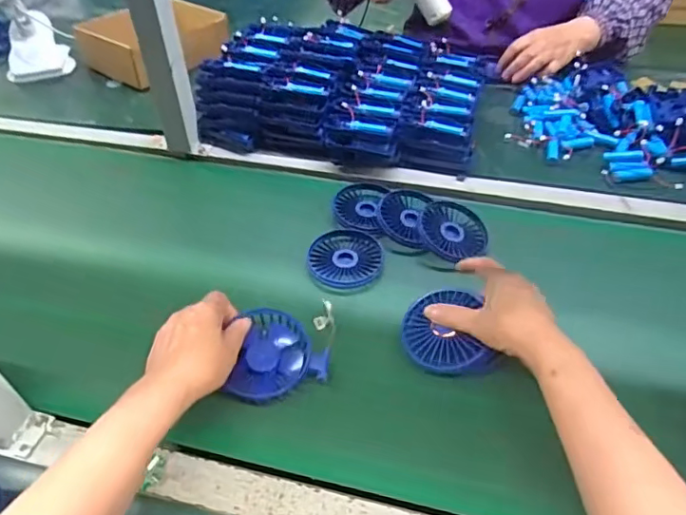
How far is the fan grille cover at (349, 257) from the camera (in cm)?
62.9
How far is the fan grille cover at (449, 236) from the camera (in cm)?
64.1
